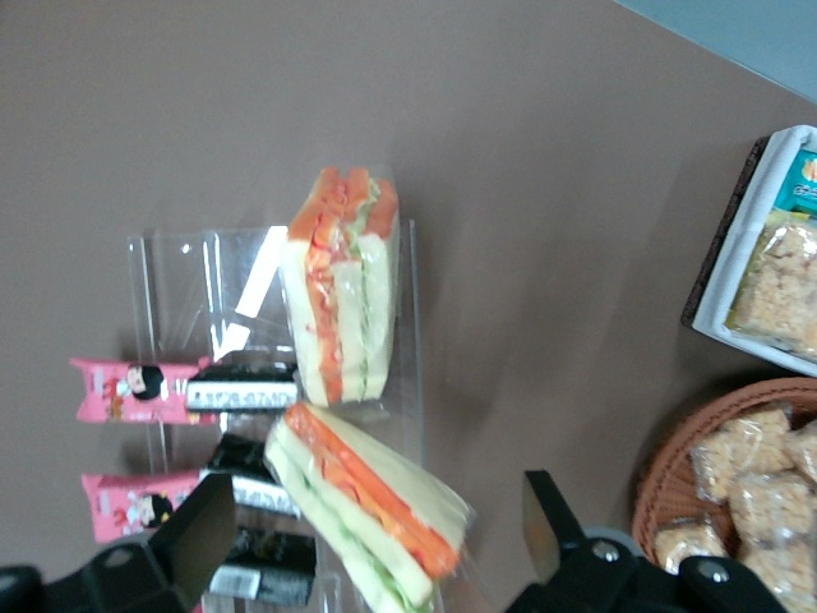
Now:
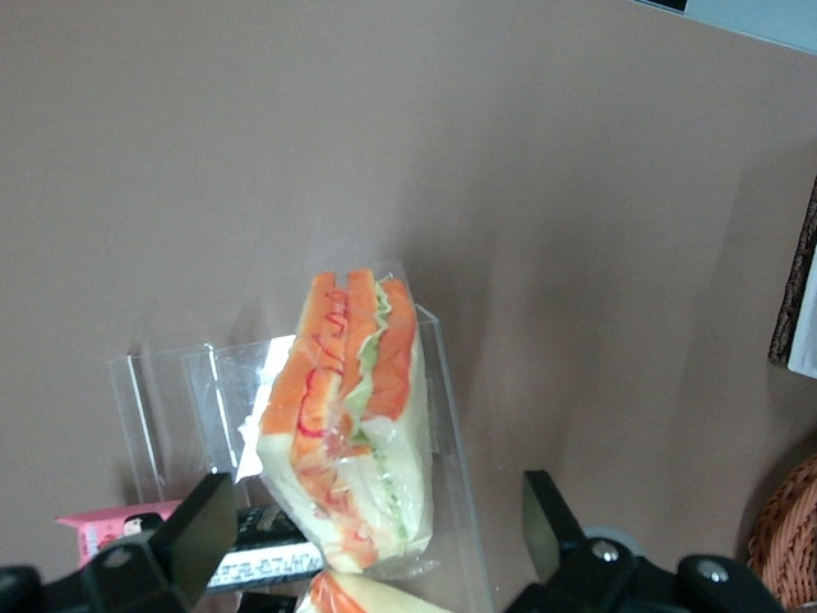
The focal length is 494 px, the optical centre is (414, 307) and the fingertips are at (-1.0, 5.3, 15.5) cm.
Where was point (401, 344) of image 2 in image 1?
[386, 211]
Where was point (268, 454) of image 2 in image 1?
[286, 255]
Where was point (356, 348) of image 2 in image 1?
[354, 208]
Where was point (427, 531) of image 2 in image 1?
[382, 369]
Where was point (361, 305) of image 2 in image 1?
[358, 188]
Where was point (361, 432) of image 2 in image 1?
[357, 247]
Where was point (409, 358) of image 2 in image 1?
[391, 219]
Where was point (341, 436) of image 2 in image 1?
[339, 250]
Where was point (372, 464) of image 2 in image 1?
[359, 275]
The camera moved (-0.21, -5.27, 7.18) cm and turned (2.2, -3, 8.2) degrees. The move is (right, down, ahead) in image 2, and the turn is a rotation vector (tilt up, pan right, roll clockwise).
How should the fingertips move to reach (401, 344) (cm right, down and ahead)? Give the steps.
Same point in image 1: (386, 211)
Lens distortion: small
With the camera's turn undone = (386, 211) rotated by (-2.2, 3, -8.2) degrees = (400, 234)
Shift in y = 234 - 344 = -110 px
Pixels from centre = 234 - 307 = -73 px
Depth = (focal length × move down - pixels from centre × move ahead) / shift = (494 × (-5.27) - (-73) × 7.18) / (-110) = (-2603.38 - (-524.14)) / (-110) = -2079.24 / (-110) = 18.9 cm
Right of the camera = (x - centre x) × depth / focal length = (401 - 414) × 18.9 / 494 = -0.5 cm
Down from the camera = (y - centre y) × depth / focal length = (344 - 307) × 18.9 / 494 = 1.4 cm
Offset = (right, down, depth) - fingertips = (-0.5, 1.4, 18.9) - (-1.0, 5.3, 15.5) = (0.5, -3.9, 3.4) cm
Between the fingers? no
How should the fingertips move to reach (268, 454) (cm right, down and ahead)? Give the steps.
Same point in image 1: (286, 255)
Lens distortion: small
With the camera's turn undone = (286, 255) rotated by (-2.2, 3, -8.2) degrees = (309, 291)
Shift in y = 291 - 454 = -163 px
Pixels from centre = 291 - 307 = -16 px
Depth = (focal length × move down - pixels from centre × move ahead) / shift = (494 × (-5.27) - (-16) × 7.18) / (-163) = (-2603.38 - (-114.88)) / (-163) = -2488.5 / (-163) = 15.3 cm
Right of the camera = (x - centre x) × depth / focal length = (268 - 414) × 15.3 / 494 = -4.5 cm
Down from the camera = (y - centre y) × depth / focal length = (454 - 307) × 15.3 / 494 = 4.6 cm
Offset = (right, down, depth) - fingertips = (-4.5, 4.6, 15.3) - (-1.0, 5.3, 15.5) = (-3.5, -0.7, -0.2) cm
Between the fingers? maybe
